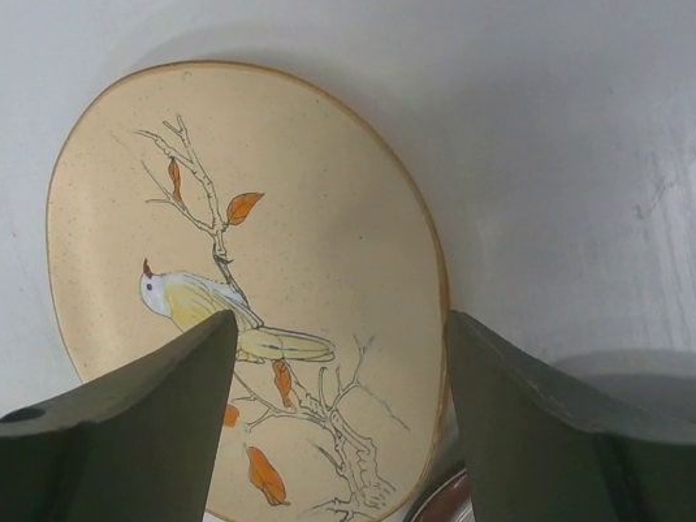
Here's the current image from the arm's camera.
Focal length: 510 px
How far back from the lens is the surface at [475, 14]? Give it in cm. Roughly is fine.
17 cm.

What's the camera's distance to the surface at [640, 333]? Give it in cm. Roughly is fine.
17 cm.

Find the depth of the surface at [649, 228]. Give it in cm. Roughly is fine.
16 cm.

In this image, is the surface at [592, 490] over 4 cm away from the camera?
Yes.

Depth reading at the surface at [544, 339]? Give it in cm. Roughly is fine.
18 cm.

